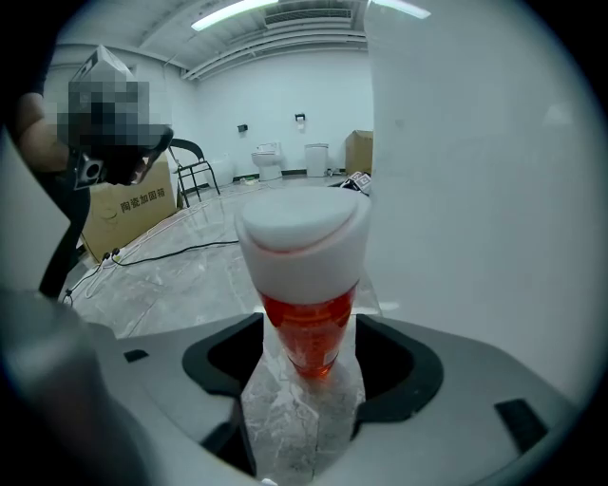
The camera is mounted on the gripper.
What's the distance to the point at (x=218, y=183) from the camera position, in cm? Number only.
229.1
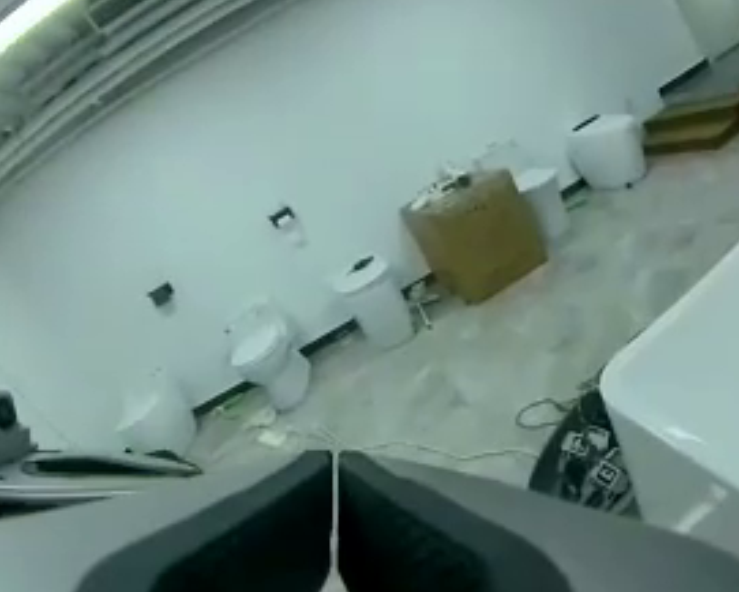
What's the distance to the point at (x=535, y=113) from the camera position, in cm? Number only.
306.3
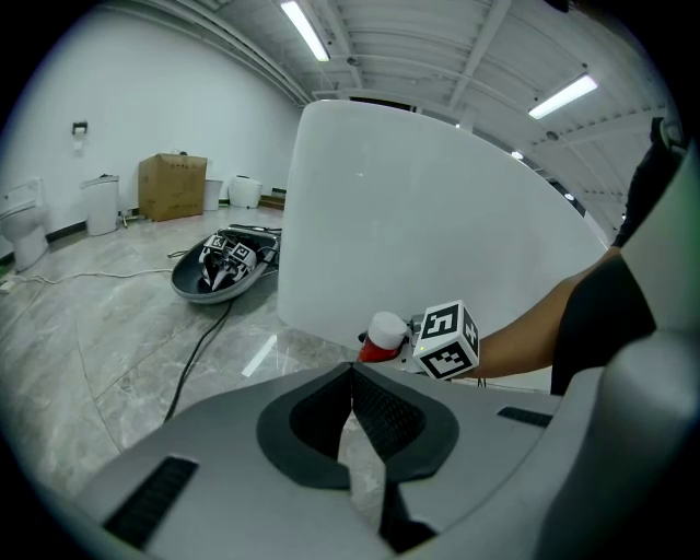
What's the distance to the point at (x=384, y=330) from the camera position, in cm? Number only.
24.2
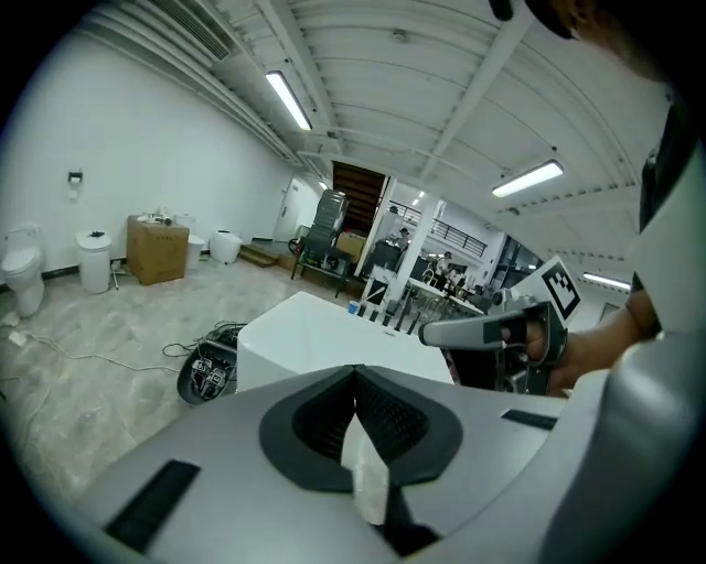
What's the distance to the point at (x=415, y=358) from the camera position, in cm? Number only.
101.3
